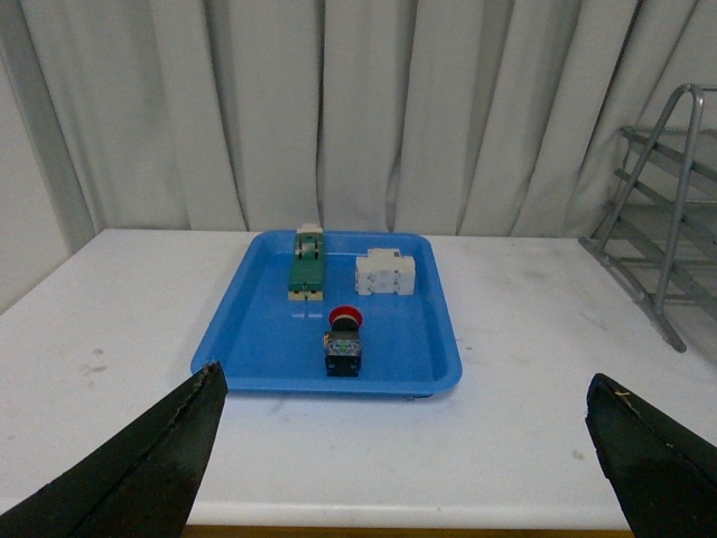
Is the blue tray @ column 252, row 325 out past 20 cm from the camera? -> yes
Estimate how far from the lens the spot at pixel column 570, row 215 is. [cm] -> approx. 72.2 cm
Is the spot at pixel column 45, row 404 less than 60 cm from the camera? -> yes
